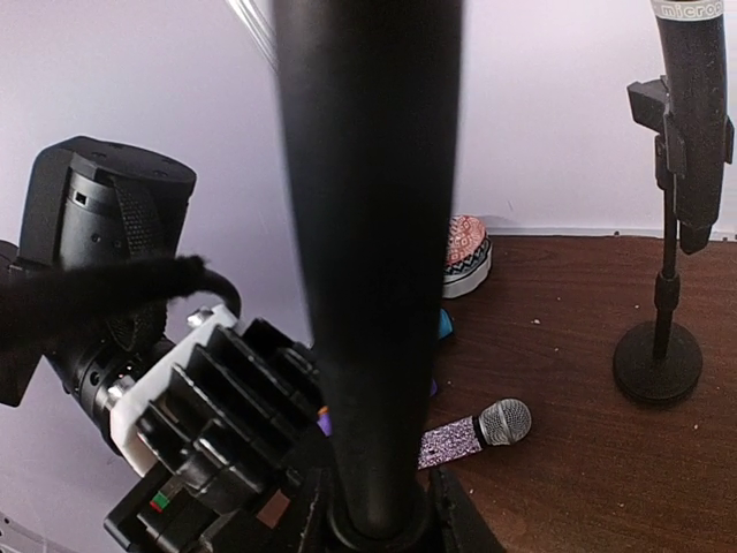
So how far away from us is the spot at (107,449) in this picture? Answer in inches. 17.7 in from the camera.
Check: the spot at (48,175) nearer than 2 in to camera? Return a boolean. False
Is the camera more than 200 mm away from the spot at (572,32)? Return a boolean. True
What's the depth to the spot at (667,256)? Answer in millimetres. Somewhere near 258 mm.
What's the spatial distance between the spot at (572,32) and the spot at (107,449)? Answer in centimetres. That's roughly 86.1 cm.
